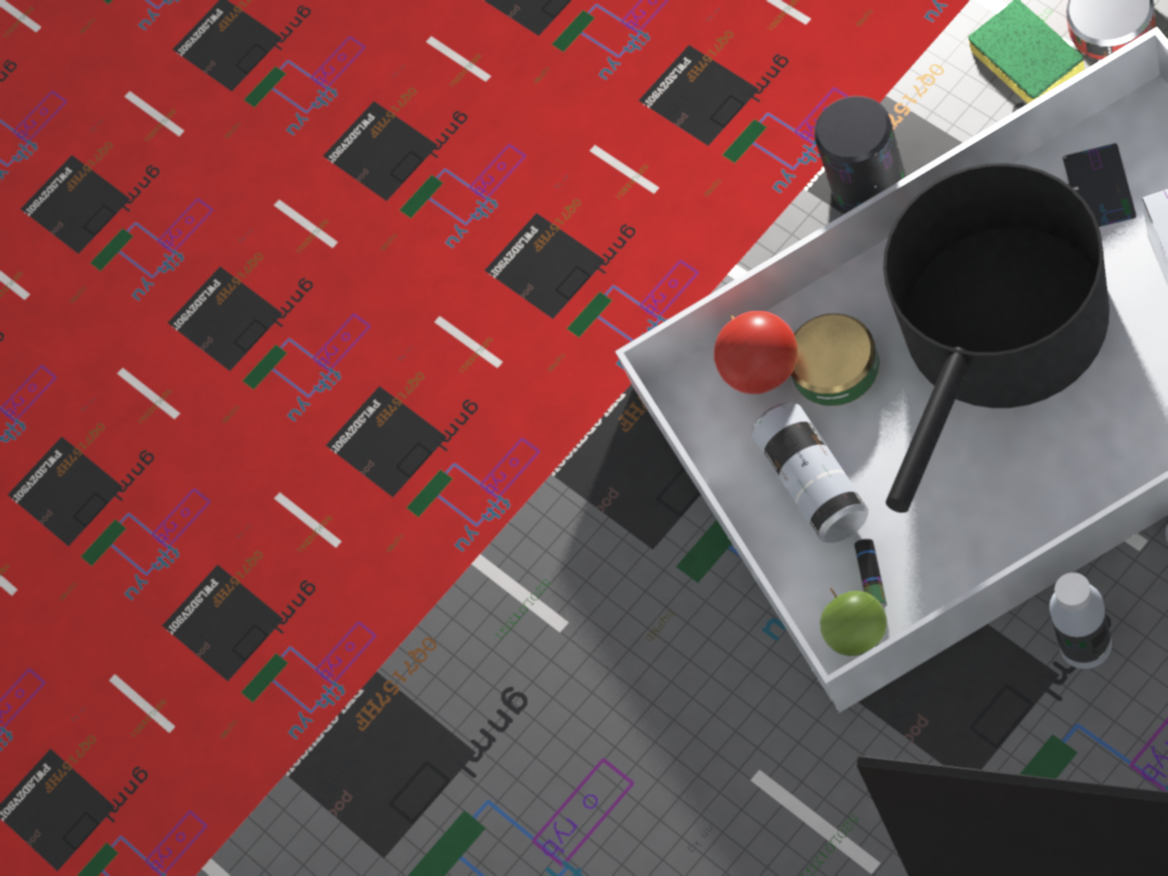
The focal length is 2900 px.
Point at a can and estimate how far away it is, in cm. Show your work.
Position in the image: (810, 472)
Edges: (767, 409), (851, 534)
Size in the image = sqrt((851 - 767)^2 + (534 - 409)^2) = 151 px
Actual size: about 14.1 cm
Distance = focal length * actual size / size in the image = 2900 * 14.1 / 151 = 270.8 cm
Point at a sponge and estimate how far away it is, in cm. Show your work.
Position in the image: (1025, 52)
Edges: (1002, 79), (1049, 27)
Size in the image = sqrt((1049 - 1002)^2 + (79 - 27)^2) = 70 px
Actual size: about 7.1 cm
Distance = focal length * actual size / size in the image = 2900 * 7.1 / 70 = 294.1 cm
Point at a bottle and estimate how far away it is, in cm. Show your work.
Position in the image: (1079, 622)
Edges: (1055, 626), (1105, 614)
Size in the image = sqrt((1105 - 1055)^2 + (626 - 614)^2) = 51 px
Actual size: about 4.4 cm
Distance = focal length * actual size / size in the image = 2900 * 4.4 / 51 = 250.2 cm
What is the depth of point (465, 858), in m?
2.64
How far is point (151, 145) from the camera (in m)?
4.21
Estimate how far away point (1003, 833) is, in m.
2.18
